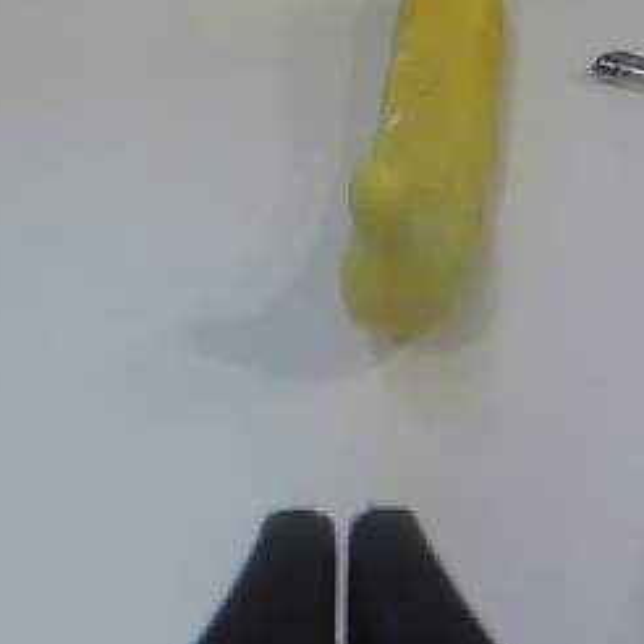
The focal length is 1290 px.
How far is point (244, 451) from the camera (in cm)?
38.1
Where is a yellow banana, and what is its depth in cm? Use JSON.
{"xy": [386, 257], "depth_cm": 33.0}
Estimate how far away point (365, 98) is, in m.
0.463
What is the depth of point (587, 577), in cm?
35.2
